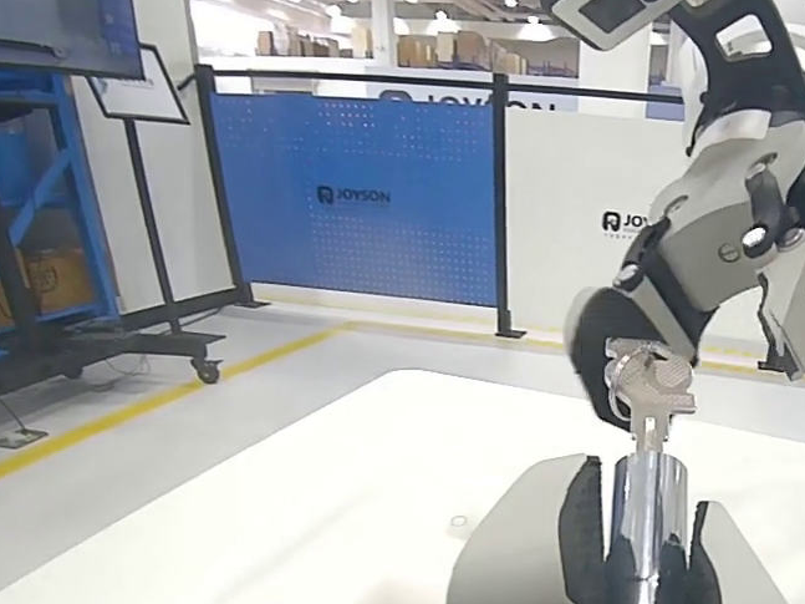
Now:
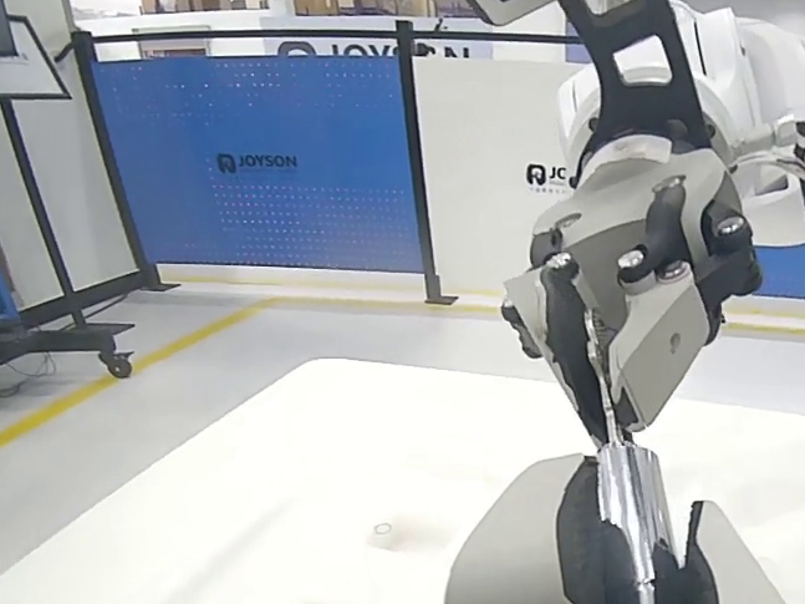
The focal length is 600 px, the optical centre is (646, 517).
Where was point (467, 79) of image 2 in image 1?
[551, 130]
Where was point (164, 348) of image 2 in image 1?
[251, 359]
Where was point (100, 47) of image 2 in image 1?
[219, 80]
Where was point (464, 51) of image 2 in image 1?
[551, 105]
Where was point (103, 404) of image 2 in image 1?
[189, 405]
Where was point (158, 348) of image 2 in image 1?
[245, 359]
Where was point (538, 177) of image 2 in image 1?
[613, 223]
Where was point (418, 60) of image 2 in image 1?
[510, 109]
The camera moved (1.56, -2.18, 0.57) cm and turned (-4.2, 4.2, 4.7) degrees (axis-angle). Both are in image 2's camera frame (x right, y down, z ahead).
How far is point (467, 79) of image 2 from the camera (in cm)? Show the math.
Match in image 1: (551, 130)
Lens distortion: too large to triangulate
Depth by eye ≈ 252.7 cm
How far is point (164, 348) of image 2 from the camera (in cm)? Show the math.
Match in image 1: (251, 359)
Lens distortion: too large to triangulate
Depth by eye ≈ 234.0 cm
